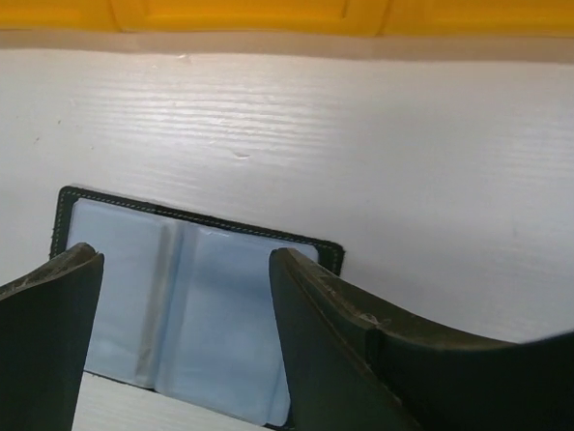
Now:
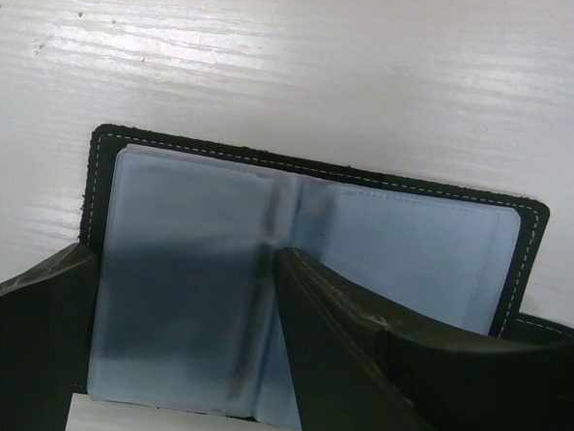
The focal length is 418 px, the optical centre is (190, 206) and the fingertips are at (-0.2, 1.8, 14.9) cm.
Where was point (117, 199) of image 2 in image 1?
[70, 231]
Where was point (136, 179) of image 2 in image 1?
[84, 220]
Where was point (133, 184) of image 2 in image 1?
[82, 223]
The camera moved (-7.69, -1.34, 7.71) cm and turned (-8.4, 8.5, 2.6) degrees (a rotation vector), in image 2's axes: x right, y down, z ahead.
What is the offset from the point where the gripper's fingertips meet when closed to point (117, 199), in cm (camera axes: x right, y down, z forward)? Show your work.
Same point in image 1: (70, 231)
Lens distortion: small
Corrected for the turn = (70, 231) rotated by (8.4, -8.5, -2.6) degrees = (-1, 176)
Parallax in x = -1 - 117 = -118 px
Pixels from centre = -1 - 190 = -191 px
Depth = (focal length × move right - pixels from centre × move ahead) / parallax = (418 × (-7.69) - (-191) × 7.71) / (-118) = (-3214.42 - (-1472.61)) / (-118) = -1741.81 / (-118) = 14.8 cm
Right of the camera = (x - centre x) × depth / focal length = (117 - 190) × 14.8 / 418 = -2.6 cm
Down from the camera = (y - centre y) × depth / focal length = (199 - 206) × 14.8 / 418 = -0.2 cm
From the fingertips = (right, down, depth) - fingertips = (-2.6, -0.2, 14.8) - (-0.2, 1.8, 14.9) = (-2.4, -2.0, -0.1) cm
Between the fingers? maybe
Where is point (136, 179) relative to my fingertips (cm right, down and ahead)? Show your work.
Same point in image 1: (84, 220)
Lens distortion: small
Corrected for the turn = (84, 220) rotated by (8.4, -8.5, -2.6) degrees = (13, 164)
Parallax in x = 13 - 136 = -123 px
Pixels from centre = 13 - 190 = -177 px
Depth = (focal length × move right - pixels from centre × move ahead) / parallax = (418 × (-7.69) - (-177) × 7.71) / (-123) = (-3214.42 - (-1364.67)) / (-123) = -1849.75 / (-123) = 15.0 cm
Right of the camera = (x - centre x) × depth / focal length = (136 - 190) × 15.0 / 418 = -1.9 cm
Down from the camera = (y - centre y) × depth / focal length = (179 - 206) × 15.0 / 418 = -1.0 cm
From the fingertips = (right, down, depth) - fingertips = (-1.9, -1.0, 15.0) - (-0.2, 1.8, 14.9) = (-1.7, -2.8, 0.1) cm
Between the fingers? no
